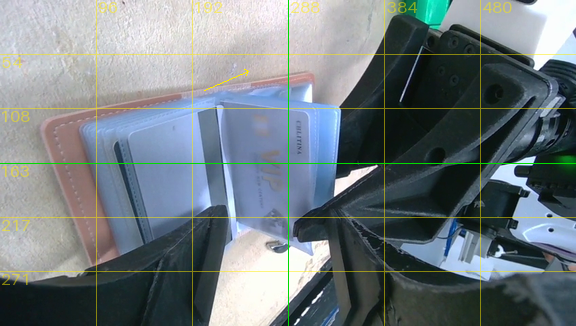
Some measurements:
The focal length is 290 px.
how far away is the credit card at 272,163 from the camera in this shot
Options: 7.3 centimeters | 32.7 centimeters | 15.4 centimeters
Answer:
15.4 centimeters
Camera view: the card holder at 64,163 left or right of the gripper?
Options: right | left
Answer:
left
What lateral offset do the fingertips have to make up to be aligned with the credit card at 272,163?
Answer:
left 0.3 centimeters
